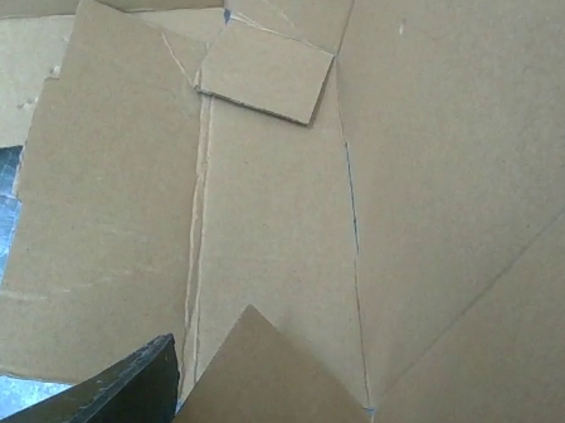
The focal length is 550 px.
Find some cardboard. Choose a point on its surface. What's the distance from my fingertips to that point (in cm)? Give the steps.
Where the fingertips would meet: at (303, 346), depth ~ 15.0 cm
Cardboard: at (266, 69), depth ~ 25.4 cm
Forward = object depth - fingertip depth = 25.4 - 15.0 = 10.4 cm
Right of the fingertips ~ -1.9 cm
Down from the fingertips ~ -11.7 cm
Total distance = sqrt(forward**2 + right**2 + down**2) = sqrt(10.4**2 + (-1.9)**2 + (-11.7)**2) = 15.8 cm
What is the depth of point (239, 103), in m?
0.244
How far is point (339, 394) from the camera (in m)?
0.181
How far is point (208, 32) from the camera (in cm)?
26.0
